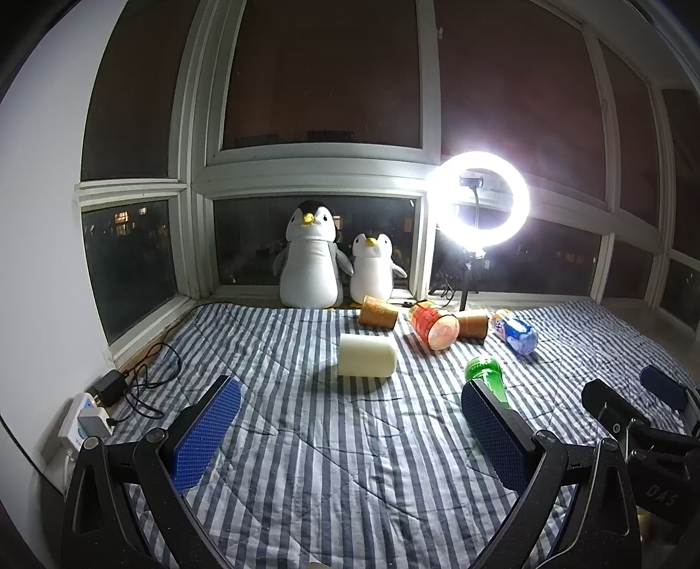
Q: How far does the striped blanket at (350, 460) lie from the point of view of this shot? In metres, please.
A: Around 0.30 metres.
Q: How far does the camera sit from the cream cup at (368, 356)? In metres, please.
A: Around 0.44 metres.
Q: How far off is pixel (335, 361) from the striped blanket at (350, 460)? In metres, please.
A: Around 0.23 metres.
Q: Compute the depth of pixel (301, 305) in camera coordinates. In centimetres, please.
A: Around 71 centimetres.
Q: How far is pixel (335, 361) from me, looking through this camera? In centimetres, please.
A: Around 51 centimetres.
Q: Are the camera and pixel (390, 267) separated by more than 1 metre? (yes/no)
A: No.
